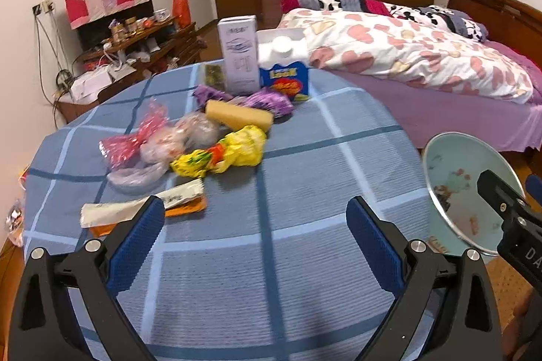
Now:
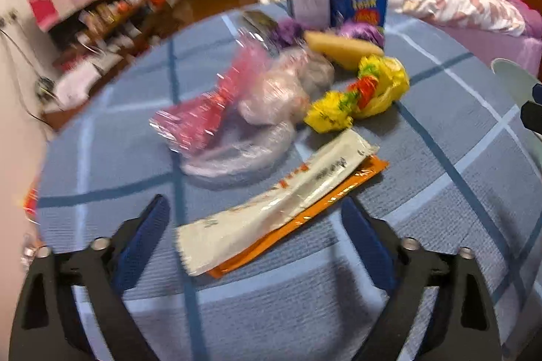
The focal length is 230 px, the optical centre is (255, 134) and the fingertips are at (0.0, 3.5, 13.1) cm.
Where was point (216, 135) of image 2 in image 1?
[129, 160]
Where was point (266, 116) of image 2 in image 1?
[147, 157]
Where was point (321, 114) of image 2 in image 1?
[175, 164]
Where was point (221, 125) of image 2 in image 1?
[135, 155]
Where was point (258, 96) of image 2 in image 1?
[150, 144]
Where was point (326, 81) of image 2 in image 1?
[208, 140]
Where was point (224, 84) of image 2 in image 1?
[140, 130]
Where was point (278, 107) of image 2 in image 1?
[155, 153]
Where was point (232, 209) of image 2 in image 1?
[111, 202]
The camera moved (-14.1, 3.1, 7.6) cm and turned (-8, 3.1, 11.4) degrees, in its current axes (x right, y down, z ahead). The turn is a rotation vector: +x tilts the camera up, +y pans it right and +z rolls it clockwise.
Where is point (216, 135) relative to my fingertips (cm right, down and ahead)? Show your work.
Same point in image 1: (129, 160)
Lens distortion: too large to triangulate
Estimated depth ≈ 19.4 cm
Right of the camera = (x − centre x) × depth / focal length = (216 − 255) × 19.4 / 230 = -3.3 cm
Down from the camera = (y − centre y) × depth / focal length = (135 − 134) × 19.4 / 230 = 0.1 cm
Offset = (right, down, depth) − fingertips = (-3.3, 0.1, 19.4) − (0.0, 3.5, 13.1) = (-3.3, -3.4, 6.3) cm
Is that point where the fingertips would close? no
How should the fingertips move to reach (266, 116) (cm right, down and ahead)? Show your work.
Same point in image 1: (147, 157)
Lens distortion: small
Corrected for the turn = (147, 157) rotated by (8, -3.1, -11.4) degrees = (136, 148)
Shift in x = 136 − 266 = -130 px
Pixels from centre = 136 − 255 = -119 px
Depth = (focal length × move right − pixels from centre × move ahead) / shift = (230 × (-14.1) − (-119) × 7.6) / (-130) = (-3243 − (-904.4)) / (-130) = -2338.6 / (-130) = 18.0 cm
Right of the camera = (x − centre x) × depth / focal length = (266 − 255) × 18.0 / 230 = 0.9 cm
Down from the camera = (y − centre y) × depth / focal length = (116 − 134) × 18.0 / 230 = -1.4 cm
Offset = (right, down, depth) − fingertips = (0.9, -1.4, 18.0) − (0.0, 3.5, 13.1) = (0.9, -4.9, 4.9) cm
Is that point where the fingertips would close? no
